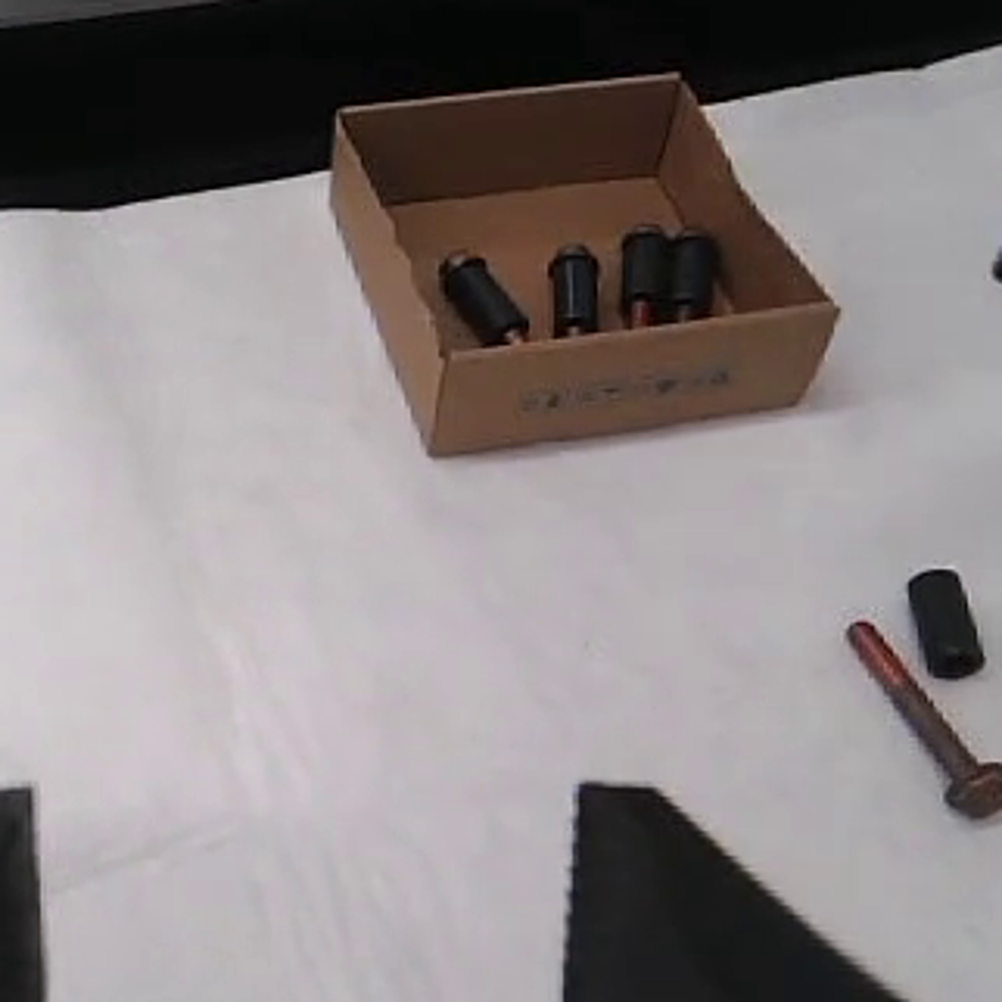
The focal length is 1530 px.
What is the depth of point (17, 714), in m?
0.50
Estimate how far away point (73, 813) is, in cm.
47.9
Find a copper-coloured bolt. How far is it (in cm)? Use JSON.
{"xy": [925, 714], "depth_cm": 50.2}
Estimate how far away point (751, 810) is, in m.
0.49
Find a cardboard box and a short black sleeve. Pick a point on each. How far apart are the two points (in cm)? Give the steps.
Cardboard box: pixel (599, 384), depth: about 56.3 cm
Short black sleeve: pixel (947, 620), depth: about 52.0 cm
Gap in the image plane: about 13.6 cm
Depth gap = 56.3 - 52.0 = 4.3 cm
Total distance = sqrt(gap in the image plane^2 + depth gap^2) = sqrt(13.6^2 + 4.3^2) = 14.3 cm
